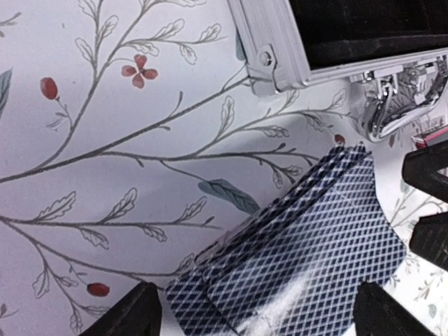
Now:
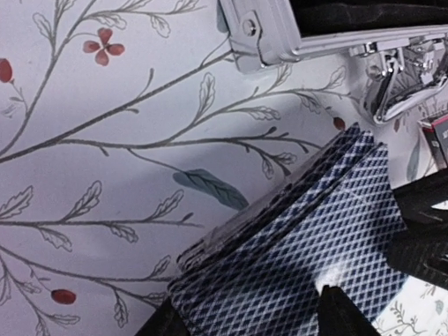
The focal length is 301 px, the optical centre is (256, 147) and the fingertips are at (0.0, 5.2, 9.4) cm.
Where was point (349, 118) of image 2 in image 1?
[348, 135]
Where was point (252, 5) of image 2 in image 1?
[268, 39]
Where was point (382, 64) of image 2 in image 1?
[378, 89]
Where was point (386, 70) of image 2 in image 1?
[382, 94]
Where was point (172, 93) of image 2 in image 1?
[198, 113]
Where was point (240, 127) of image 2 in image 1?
[255, 143]
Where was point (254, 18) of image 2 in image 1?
[270, 50]
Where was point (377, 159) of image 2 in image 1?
[364, 168]
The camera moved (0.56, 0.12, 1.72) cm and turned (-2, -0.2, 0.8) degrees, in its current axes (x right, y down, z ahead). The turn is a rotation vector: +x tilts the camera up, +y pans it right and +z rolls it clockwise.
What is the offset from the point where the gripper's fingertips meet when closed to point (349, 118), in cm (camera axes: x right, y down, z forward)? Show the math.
In image 1: (348, 135)
Lens distortion: small
With the camera's turn undone = (348, 135) rotated by (2, 0.2, -0.8) degrees = (349, 123)
Disparity in y = 123 - 118 = 5 px, too small to triangulate
Estimated depth ≈ 13.7 cm
Right of the camera ≈ 4.4 cm
Down from the camera ≈ -1.4 cm
Offset = (right, down, depth) - fingertips = (4.4, -1.4, 13.7) - (0.0, 5.2, 9.4) = (4.4, -6.6, 4.3) cm
Between the fingers? no
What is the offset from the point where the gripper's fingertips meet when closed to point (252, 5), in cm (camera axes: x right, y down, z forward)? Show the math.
In image 1: (268, 39)
Lens distortion: too large to triangulate
Estimated depth ≈ 8.7 cm
Right of the camera ≈ -0.1 cm
Down from the camera ≈ -4.4 cm
Offset = (right, down, depth) - fingertips = (-0.1, -4.4, 8.7) - (0.0, 5.2, 9.4) = (-0.1, -9.6, -0.7) cm
Between the fingers? no
